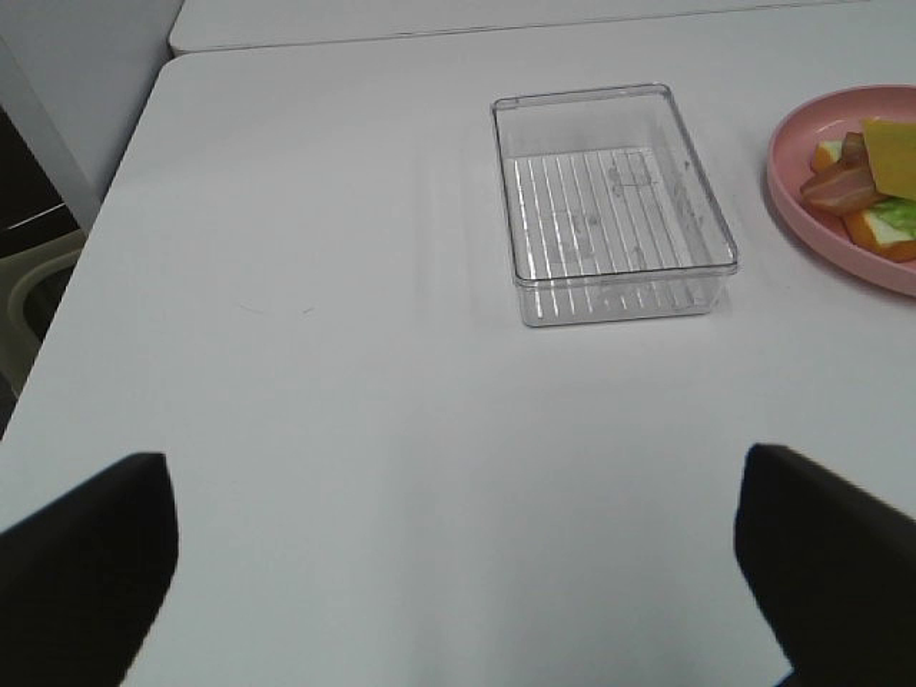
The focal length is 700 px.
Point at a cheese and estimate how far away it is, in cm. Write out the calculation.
Position in the image: (889, 139)
Endpoints: (889, 122), (889, 193)
Size in pixels = 193 - 122 = 71 px
Actual size ≈ 4.7 cm
Depth = focal length * actual size / size in pixels = 700 * 4.7 / 71 = 46.3 cm
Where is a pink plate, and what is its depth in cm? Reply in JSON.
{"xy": [837, 113], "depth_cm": 54.7}
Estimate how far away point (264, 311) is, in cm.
47.8
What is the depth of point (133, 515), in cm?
10.5
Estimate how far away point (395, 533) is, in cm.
37.2
